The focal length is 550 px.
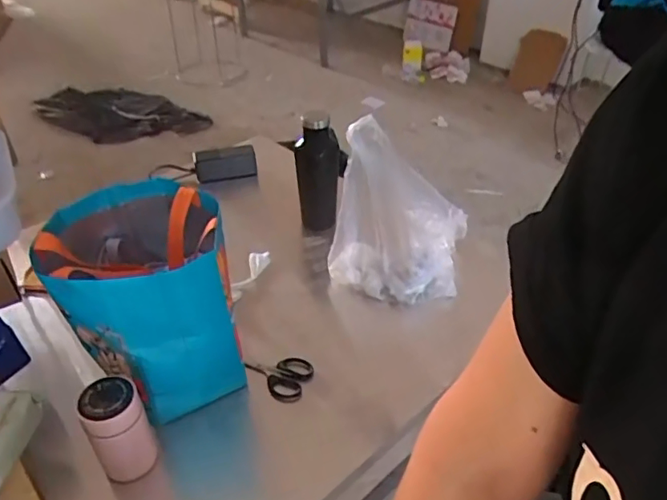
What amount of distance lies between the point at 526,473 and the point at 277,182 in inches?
38.40

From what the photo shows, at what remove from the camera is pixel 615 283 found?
254 mm

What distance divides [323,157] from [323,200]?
0.09 metres

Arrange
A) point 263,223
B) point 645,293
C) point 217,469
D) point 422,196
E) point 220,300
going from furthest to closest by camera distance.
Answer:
point 263,223 → point 422,196 → point 217,469 → point 220,300 → point 645,293

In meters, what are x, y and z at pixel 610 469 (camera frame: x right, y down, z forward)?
(0.132, 0.105, 0.261)

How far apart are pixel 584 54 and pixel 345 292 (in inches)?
70.88

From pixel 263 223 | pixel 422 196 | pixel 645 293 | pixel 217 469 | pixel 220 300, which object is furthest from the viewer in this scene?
pixel 263 223

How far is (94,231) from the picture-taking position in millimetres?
760

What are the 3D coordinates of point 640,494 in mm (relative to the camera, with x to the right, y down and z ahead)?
(137, 109, 244)

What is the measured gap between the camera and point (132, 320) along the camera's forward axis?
0.62 meters

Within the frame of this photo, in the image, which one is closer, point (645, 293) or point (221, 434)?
point (645, 293)

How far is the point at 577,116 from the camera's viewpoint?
2.36 metres

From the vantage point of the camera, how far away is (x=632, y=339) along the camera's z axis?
0.817 feet

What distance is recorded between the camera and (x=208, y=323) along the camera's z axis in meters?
0.67

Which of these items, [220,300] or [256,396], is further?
[256,396]

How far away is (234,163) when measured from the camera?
1266 millimetres

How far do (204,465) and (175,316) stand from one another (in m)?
0.25

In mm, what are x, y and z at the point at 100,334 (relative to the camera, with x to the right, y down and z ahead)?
(-269, 98, 633)

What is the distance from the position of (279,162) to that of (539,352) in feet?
3.28

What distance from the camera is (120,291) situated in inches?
23.27

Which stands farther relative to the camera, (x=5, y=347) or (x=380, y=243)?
(x=380, y=243)

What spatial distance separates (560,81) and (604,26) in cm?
28.2

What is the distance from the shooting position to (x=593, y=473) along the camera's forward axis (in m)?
0.28
